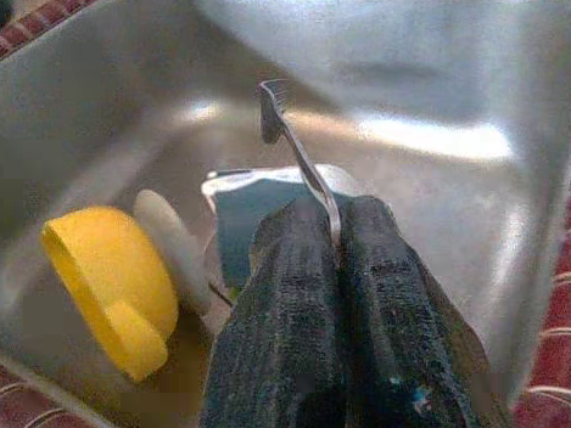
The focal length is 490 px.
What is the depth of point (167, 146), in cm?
47.6
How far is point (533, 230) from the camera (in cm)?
30.2
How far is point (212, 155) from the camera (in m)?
0.459
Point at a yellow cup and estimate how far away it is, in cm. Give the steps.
Position in the image: (107, 264)
Edge pixels: (77, 211), (165, 361)
Size in pixels = sqrt((165 - 77)^2 + (361 - 211)^2) = 174 px
Physical size: about 10.2 cm
Depth = focal length * physical size / size in pixels = 490 * 10.2 / 174 = 28.7 cm
